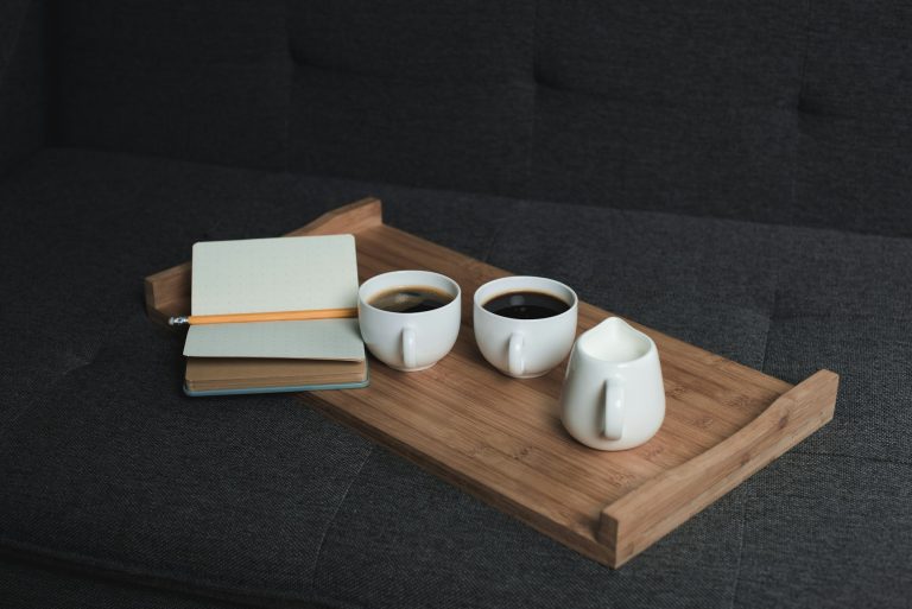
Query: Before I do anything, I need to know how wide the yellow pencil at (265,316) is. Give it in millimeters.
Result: 6 millimeters
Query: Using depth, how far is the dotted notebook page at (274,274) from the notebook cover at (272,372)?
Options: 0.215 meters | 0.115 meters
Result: 0.115 meters
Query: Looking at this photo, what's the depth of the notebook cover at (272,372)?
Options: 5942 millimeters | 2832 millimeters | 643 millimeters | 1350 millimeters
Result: 1350 millimeters
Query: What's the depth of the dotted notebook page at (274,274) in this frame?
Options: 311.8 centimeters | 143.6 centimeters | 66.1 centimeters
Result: 143.6 centimeters
